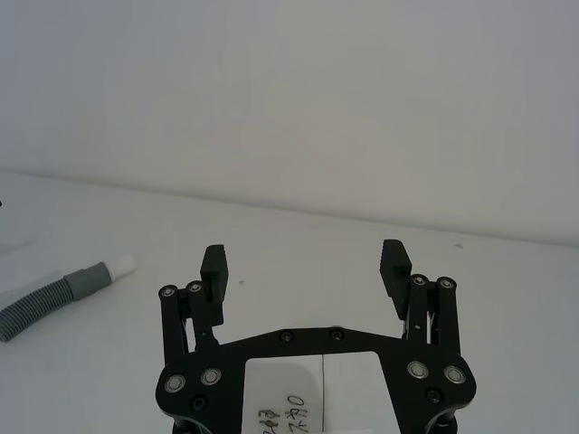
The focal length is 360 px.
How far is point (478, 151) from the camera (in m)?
0.438
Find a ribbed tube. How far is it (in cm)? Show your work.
Pixel: (52, 296)
Edge pixels: (24, 296), (38, 319)
Size in pixels = sqrt((38 - 24)^2 + (319 - 296)^2) = 27 px
True size: about 2.4 cm
Depth = focal length * true size / size in pixels = 360 * 2.4 / 27 = 32.0 cm
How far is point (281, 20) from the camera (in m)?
0.397
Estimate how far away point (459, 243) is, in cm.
46.2
